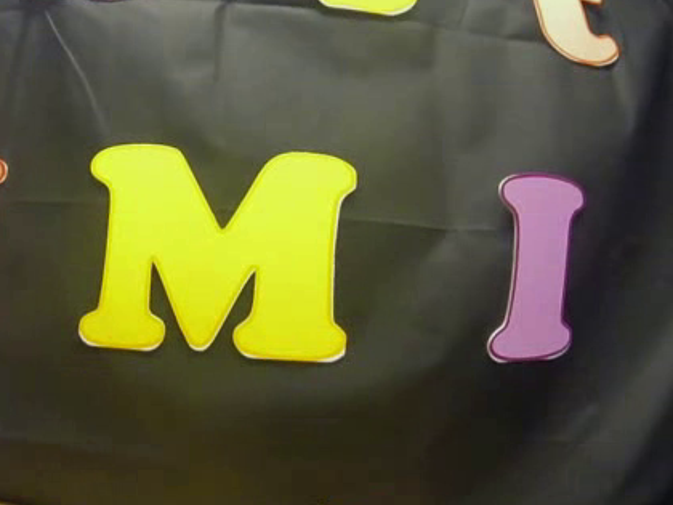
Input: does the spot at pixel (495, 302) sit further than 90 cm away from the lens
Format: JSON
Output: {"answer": false}
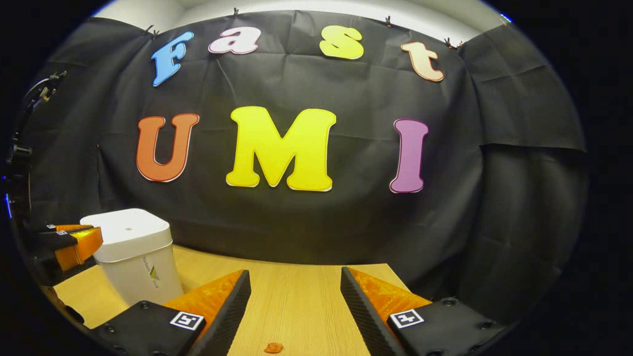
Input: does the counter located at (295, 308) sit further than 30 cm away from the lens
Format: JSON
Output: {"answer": true}
